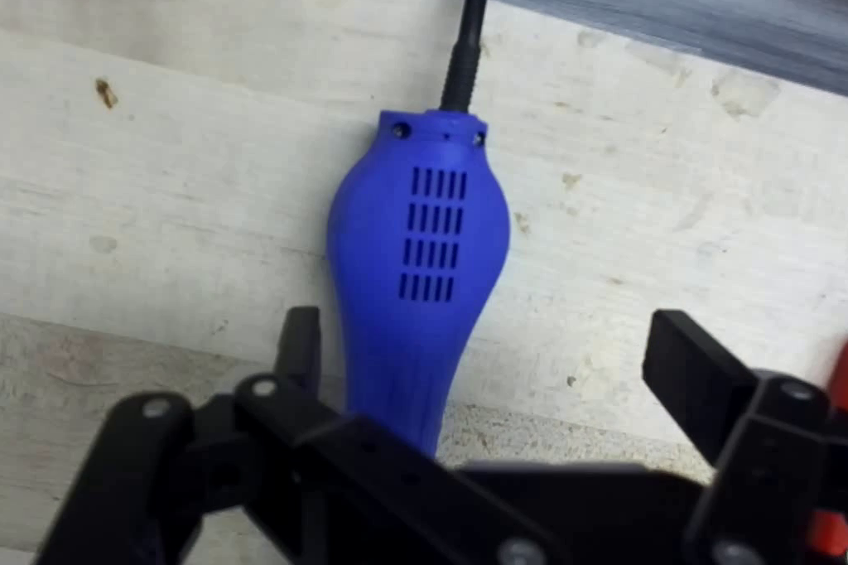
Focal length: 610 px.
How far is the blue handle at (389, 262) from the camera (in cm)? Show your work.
Actual span ≈ 5.1 cm
Opposite edges: (327, 239), (486, 298)
Span in pixels = √((486 - 327)² + (298 - 239)²) = 170 px
Depth = focal length × actual span / span in pixels = 610 × 5.1 / 170 = 18.3 cm
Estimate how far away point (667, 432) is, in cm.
23.3
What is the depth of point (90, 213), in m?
0.20
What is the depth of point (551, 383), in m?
0.23
